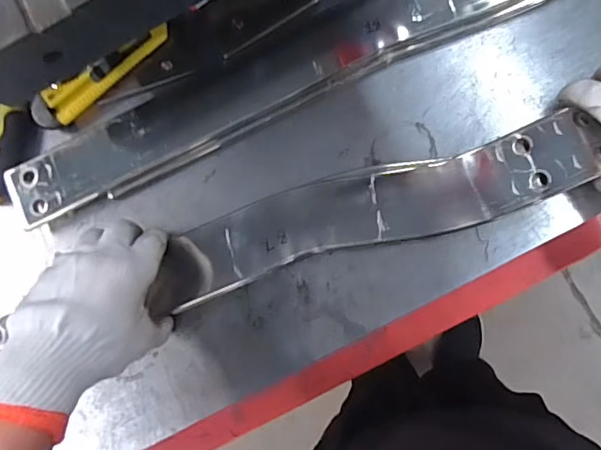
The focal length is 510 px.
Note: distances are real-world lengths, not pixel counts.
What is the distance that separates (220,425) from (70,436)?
36.72 inches

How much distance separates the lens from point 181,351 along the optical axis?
1.518 feet

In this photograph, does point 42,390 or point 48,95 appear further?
point 48,95

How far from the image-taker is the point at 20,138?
0.496m

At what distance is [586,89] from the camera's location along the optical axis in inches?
13.48

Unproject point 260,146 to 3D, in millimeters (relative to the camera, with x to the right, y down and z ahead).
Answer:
(-35, -70, 455)

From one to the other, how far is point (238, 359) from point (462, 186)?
0.239 m

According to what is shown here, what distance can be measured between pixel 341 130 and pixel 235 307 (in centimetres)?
18.0

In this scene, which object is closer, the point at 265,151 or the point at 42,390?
the point at 42,390

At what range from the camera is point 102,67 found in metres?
0.471

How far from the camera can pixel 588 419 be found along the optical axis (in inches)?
47.72

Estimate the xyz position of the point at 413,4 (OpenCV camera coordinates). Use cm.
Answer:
(9.8, -19.1, 41.6)

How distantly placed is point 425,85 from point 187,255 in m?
0.260

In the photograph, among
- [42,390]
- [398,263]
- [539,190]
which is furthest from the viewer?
[398,263]

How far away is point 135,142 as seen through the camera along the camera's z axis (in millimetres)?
465

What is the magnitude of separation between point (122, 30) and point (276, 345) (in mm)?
277

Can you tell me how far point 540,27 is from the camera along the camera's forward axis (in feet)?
1.323

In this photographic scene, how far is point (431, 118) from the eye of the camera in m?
0.421

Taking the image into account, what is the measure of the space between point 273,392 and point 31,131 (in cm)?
33.4

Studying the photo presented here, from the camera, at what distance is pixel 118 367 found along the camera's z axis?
14.95 inches

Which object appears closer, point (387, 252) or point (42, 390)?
point (42, 390)

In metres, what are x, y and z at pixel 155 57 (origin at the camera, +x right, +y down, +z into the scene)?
(-0.133, -0.157, 0.477)

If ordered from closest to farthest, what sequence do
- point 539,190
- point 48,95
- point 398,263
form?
point 539,190 < point 398,263 < point 48,95
